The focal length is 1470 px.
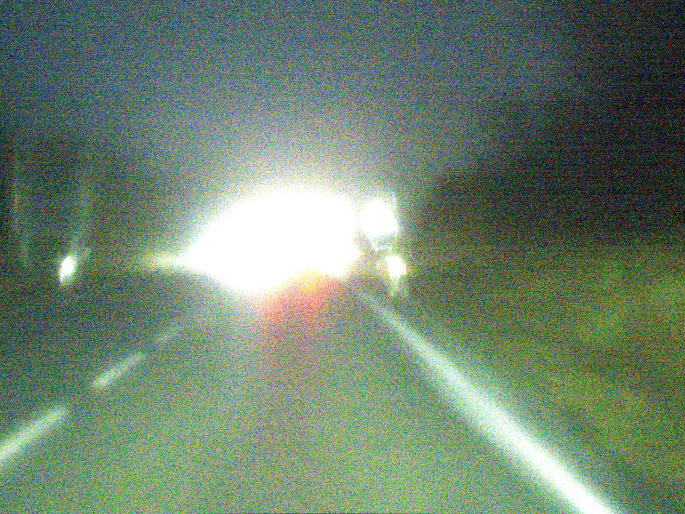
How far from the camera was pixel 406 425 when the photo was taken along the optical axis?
11.7 m

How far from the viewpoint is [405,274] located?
4221 centimetres

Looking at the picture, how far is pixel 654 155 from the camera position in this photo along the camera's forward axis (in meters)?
30.7

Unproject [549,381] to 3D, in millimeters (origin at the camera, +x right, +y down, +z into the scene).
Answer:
(2221, 1330, 15777)

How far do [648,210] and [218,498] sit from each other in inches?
940

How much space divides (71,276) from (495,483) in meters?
33.4

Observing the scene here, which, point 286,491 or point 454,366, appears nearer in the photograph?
point 286,491

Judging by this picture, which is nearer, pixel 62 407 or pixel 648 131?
pixel 62 407

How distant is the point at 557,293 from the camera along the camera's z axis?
113ft

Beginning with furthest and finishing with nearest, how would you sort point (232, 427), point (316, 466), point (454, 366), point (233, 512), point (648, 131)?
point (648, 131) → point (454, 366) → point (232, 427) → point (316, 466) → point (233, 512)

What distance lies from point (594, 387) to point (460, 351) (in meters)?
4.75

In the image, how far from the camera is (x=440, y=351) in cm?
1969

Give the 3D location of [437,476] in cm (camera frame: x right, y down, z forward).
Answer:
(61, 141, 950)

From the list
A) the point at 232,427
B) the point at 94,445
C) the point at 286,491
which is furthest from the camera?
the point at 232,427

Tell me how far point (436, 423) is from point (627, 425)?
164 centimetres

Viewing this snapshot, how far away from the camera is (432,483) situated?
29.2 ft

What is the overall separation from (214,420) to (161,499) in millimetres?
3632

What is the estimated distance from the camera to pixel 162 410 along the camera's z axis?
12580 millimetres

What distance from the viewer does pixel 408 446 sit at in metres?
10.6

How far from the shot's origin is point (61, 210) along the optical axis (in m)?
52.0

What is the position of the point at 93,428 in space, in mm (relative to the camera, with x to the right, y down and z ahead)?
(-1981, 1354, 11661)

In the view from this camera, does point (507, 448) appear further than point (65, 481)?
Yes

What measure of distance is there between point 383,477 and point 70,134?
4370 cm
